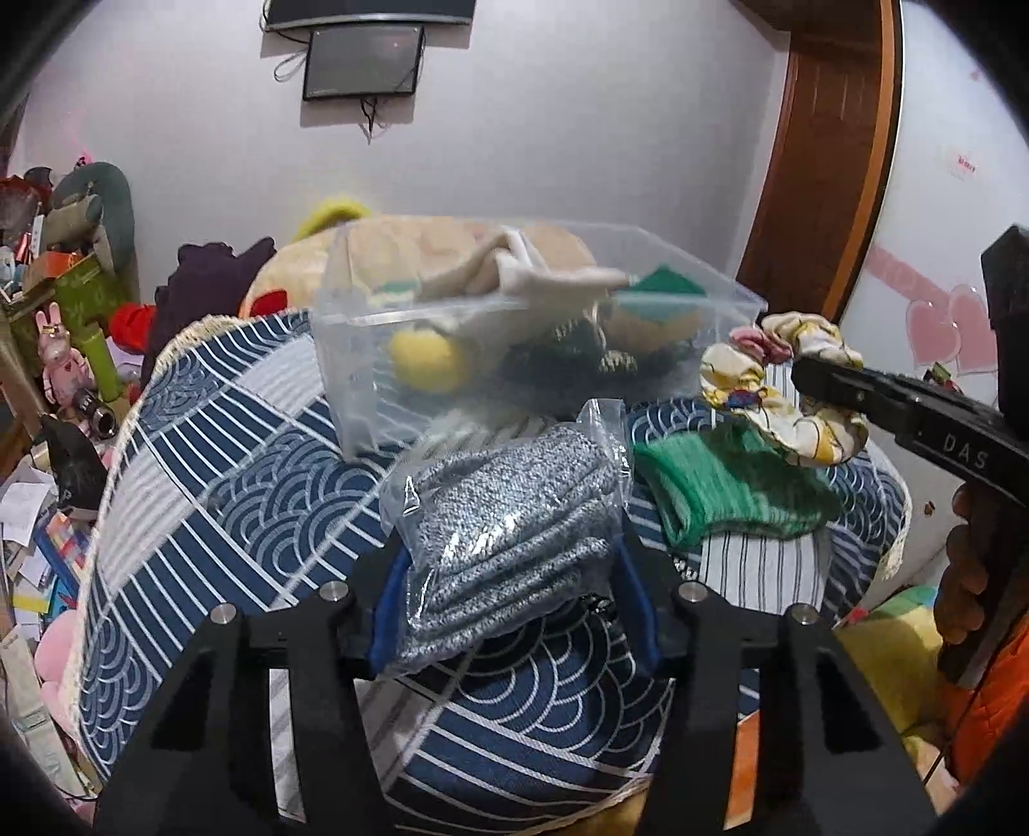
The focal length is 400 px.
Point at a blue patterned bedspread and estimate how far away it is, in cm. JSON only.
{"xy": [237, 500], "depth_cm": 15.2}
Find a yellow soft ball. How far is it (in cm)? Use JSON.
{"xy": [430, 361], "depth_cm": 16.2}
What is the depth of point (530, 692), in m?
0.109
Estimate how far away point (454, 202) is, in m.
1.382
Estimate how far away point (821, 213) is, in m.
1.366
